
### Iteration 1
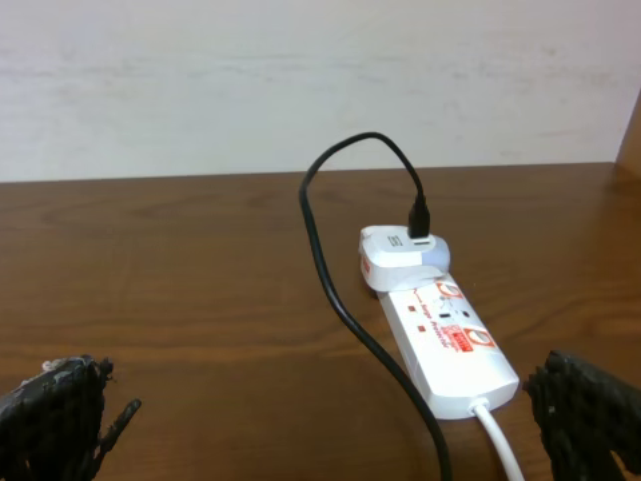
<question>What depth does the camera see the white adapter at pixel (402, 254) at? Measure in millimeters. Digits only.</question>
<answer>345</answer>
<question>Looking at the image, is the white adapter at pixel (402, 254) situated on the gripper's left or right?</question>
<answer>right</answer>

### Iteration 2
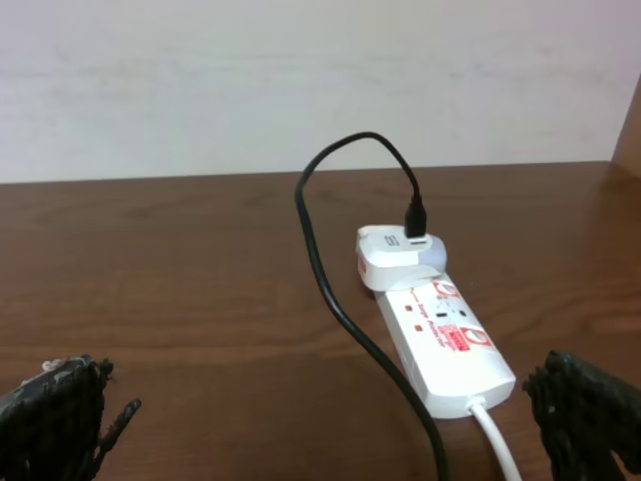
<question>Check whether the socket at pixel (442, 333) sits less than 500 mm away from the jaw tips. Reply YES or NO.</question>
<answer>YES</answer>

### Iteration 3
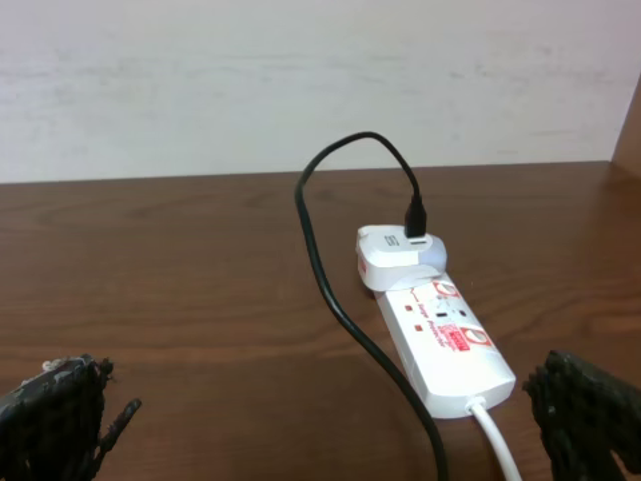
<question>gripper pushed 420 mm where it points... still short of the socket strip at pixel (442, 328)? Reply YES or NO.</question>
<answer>NO</answer>
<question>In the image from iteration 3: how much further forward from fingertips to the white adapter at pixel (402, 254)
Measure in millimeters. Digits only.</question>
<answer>238</answer>
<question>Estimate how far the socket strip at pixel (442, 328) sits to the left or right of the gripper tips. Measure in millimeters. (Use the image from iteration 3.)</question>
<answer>right by 95</answer>
